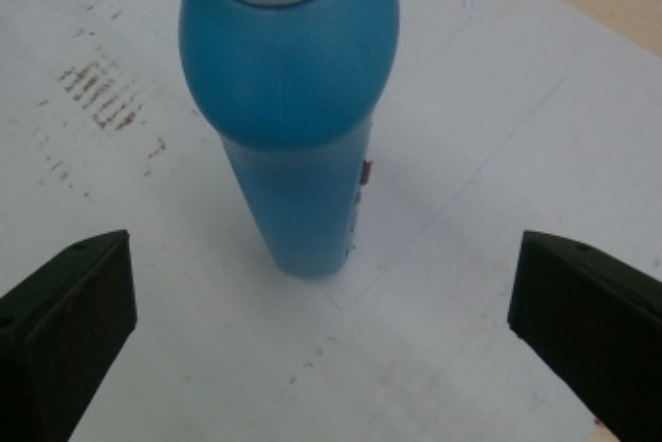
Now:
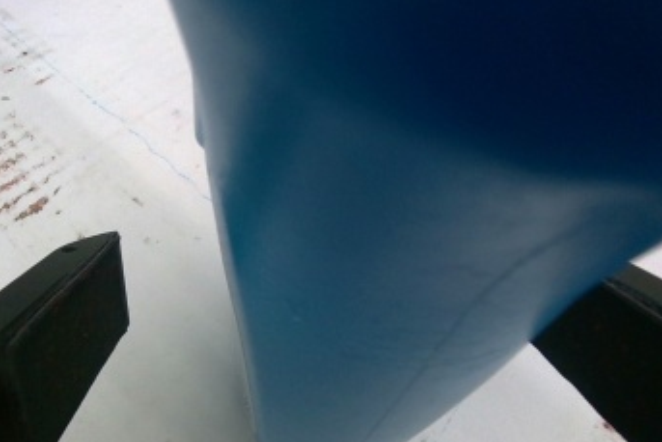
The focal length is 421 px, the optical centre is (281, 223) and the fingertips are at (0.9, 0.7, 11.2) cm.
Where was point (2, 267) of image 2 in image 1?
[114, 161]
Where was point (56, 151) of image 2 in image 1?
[135, 76]
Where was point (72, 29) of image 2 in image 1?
out of view
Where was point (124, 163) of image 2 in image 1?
[182, 83]
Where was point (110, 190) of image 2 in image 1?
[176, 104]
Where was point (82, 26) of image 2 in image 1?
out of view
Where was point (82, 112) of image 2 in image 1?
[148, 42]
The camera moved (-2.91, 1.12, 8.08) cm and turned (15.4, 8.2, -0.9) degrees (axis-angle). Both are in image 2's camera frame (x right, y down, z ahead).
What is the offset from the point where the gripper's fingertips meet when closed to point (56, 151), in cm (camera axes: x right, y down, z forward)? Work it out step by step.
Match in image 1: (135, 76)
Lens distortion: small
With the camera's turn undone = (135, 76) rotated by (-15.4, -8.2, 0.9) degrees = (75, 187)
Parallax in y = 187 − 151 = 36 px
Pixels from centre = 187 − 223 = -36 px
Depth = (focal length × move down − pixels from centre × move ahead) / parallax = (421 × 1.12 − (-36) × 8.08) / 36 = (471.52 − (-290.88)) / 36 = 762.4 / 36 = 21.2 cm
Right of the camera = (x − centre x) × depth / focal length = (56 − 281) × 21.2 / 421 = -11.3 cm
Down from the camera = (y − centre y) × depth / focal length = (151 − 223) × 21.2 / 421 = -3.6 cm
From the fingertips = (right, down, depth) − fingertips = (-11.3, -3.6, 21.2) − (0.9, 0.7, 11.2) = (-12.2, -4.3, 10.0) cm
Would the fingertips close on that exact spot? no
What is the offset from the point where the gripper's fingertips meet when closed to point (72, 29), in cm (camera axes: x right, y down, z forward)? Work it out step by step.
Match in image 1: out of view, so can't triangulate
Depth by eye ≈ 27.4 cm
Right of the camera = (x − centre x) × depth / focal length = (72 − 281) × 27.4 / 421 = -13.6 cm
Down from the camera = (y − centre y) × depth / focal length = (29 − 223) × 27.4 / 421 = -12.6 cm
From the fingertips = (right, down, depth) − fingertips = (-13.6, -12.6, 27.4) − (0.9, 0.7, 11.2) = (-14.5, -13.3, 16.2) cm
Would the fingertips close on that exact spot? no
